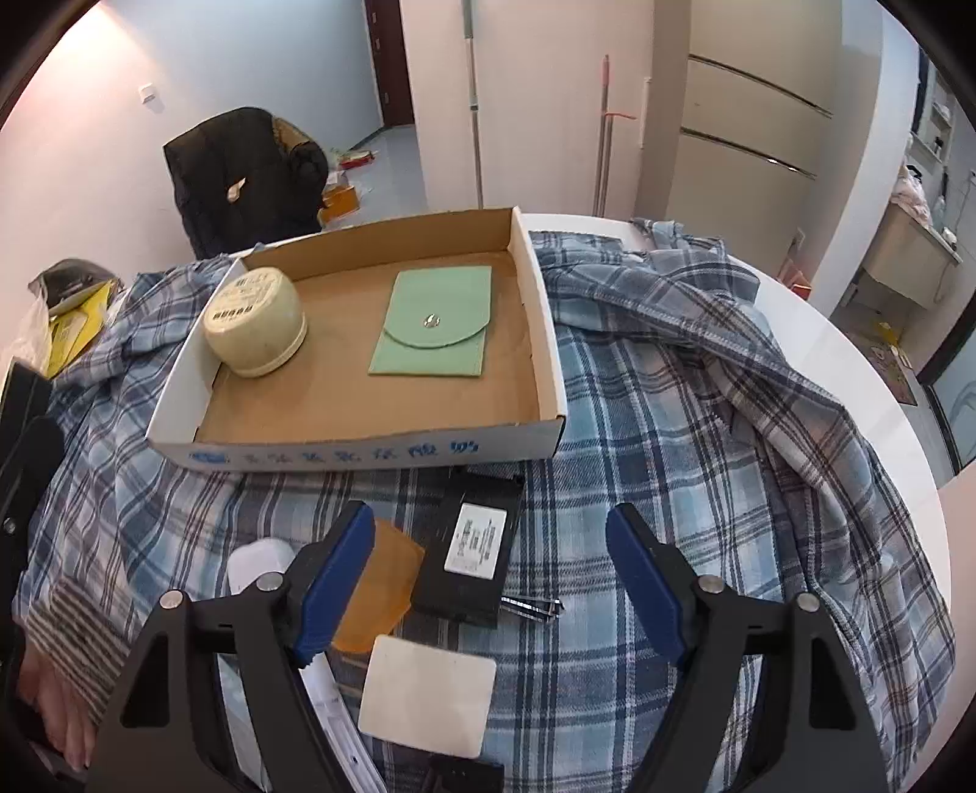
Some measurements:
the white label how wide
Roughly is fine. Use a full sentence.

Edge to edge, the white label spans 2 cm.

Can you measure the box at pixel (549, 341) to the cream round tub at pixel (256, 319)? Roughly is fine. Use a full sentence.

The distance of the box from the cream round tub is about 18 cm.

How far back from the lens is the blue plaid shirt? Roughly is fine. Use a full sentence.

The distance from the camera to the blue plaid shirt comes out to 19 cm.

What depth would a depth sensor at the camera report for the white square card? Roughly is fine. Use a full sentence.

In this image, the depth of the white square card is roughly 11 cm.

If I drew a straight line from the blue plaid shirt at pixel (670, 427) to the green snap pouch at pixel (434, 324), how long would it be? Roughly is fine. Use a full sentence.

The distance separating the blue plaid shirt and the green snap pouch is roughly 16 cm.

